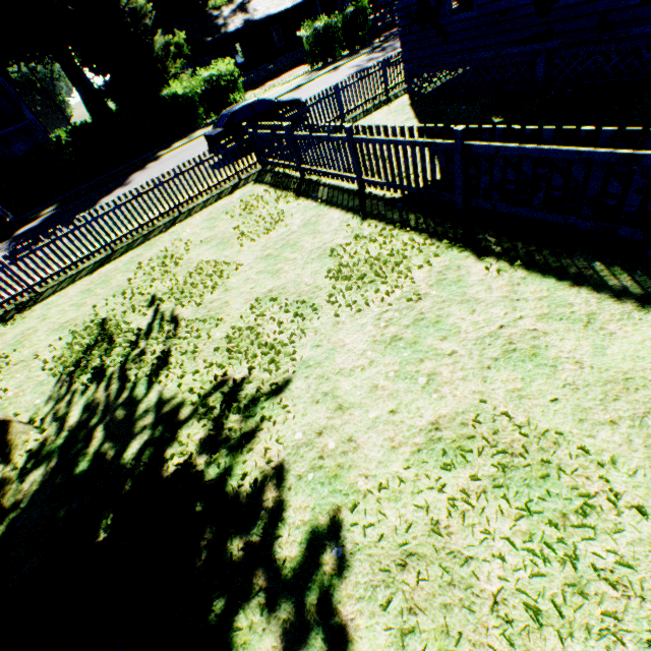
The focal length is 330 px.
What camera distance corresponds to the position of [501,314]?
168 inches

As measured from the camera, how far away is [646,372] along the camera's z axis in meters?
3.26

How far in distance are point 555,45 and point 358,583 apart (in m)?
12.3

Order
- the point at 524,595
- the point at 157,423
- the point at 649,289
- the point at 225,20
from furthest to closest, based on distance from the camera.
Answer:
1. the point at 225,20
2. the point at 157,423
3. the point at 649,289
4. the point at 524,595

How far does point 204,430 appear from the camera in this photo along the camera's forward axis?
4426 mm

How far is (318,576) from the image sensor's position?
9.53ft

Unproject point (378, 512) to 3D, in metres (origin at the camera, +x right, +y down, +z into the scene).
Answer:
(0.51, 1.78, 3.11)

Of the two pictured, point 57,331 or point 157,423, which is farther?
point 57,331

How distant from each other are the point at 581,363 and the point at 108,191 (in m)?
22.1

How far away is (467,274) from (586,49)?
8.11 m

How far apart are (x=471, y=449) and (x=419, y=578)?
1.22 m

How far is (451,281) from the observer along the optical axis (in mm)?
5000

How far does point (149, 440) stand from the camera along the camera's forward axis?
460 cm

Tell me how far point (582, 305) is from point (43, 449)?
8.01 metres

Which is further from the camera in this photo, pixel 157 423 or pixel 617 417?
pixel 157 423

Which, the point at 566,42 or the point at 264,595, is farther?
the point at 566,42

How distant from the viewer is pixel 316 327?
5195mm

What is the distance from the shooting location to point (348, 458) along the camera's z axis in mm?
3568

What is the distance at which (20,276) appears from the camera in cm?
967

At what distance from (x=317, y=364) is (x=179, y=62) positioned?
28.8 m

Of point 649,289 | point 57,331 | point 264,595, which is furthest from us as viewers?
point 57,331

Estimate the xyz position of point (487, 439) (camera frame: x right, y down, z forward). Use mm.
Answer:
(1606, 1133, 3223)

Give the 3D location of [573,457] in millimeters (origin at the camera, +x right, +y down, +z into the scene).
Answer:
(2246, 1194, 2951)
